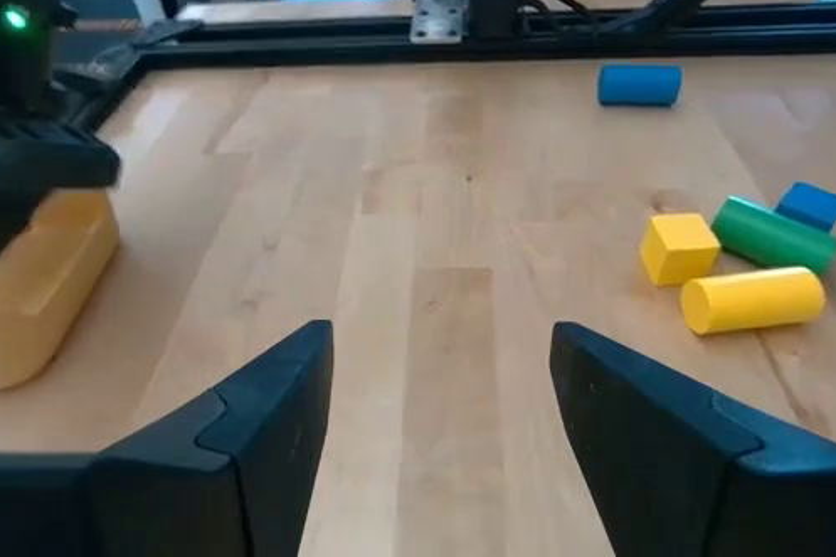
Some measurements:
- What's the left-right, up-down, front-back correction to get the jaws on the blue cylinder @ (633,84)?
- The fingertips need to go 0.187 m to the right, 0.038 m up and 0.374 m forward.
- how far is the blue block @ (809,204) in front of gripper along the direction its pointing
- It's 0.211 m.
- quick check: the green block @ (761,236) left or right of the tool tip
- Right, judging by the image.
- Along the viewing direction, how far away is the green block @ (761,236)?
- Close to 0.310 m.
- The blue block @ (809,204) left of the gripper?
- No
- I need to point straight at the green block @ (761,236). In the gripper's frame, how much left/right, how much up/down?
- Aligning the claw with the green block @ (761,236) in the gripper's own frame takes 0.200 m to the right and 0.038 m down.
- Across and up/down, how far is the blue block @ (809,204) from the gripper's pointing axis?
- In the gripper's frame, pointing the fingers straight at the blue block @ (809,204) calls for a shift of 0.233 m to the right and 0.022 m down.
